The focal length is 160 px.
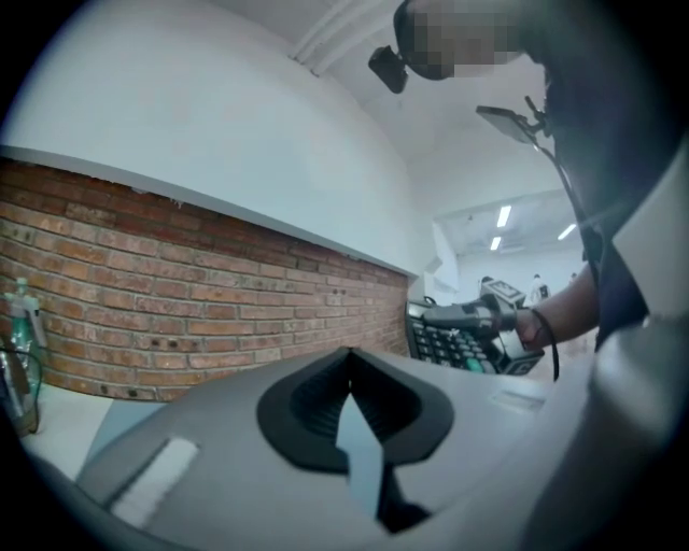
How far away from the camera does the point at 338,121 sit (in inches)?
35.77

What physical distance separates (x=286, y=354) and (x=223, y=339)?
0.270 m

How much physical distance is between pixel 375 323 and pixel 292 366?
3.816ft

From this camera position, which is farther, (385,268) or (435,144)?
(435,144)

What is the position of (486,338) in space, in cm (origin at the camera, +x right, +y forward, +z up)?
(21.2, 19.7, -10.4)

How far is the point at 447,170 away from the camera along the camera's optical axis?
69.24 inches

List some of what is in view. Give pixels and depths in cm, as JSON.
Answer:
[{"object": "calculator", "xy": [453, 336], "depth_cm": 21.4}]

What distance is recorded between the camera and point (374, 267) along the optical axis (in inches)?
49.26

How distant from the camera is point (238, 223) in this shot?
54.3cm

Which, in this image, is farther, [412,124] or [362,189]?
[412,124]

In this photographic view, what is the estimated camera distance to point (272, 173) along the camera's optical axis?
52.8 centimetres

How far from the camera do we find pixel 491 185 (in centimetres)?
139.1

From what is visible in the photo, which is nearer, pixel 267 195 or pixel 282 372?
pixel 282 372

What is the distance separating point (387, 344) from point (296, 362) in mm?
1363

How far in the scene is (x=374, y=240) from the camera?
101.7 centimetres

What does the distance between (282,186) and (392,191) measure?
116.3cm

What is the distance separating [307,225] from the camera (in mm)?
631

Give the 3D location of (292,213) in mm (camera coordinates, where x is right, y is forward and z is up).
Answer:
(-210, 583, 219)
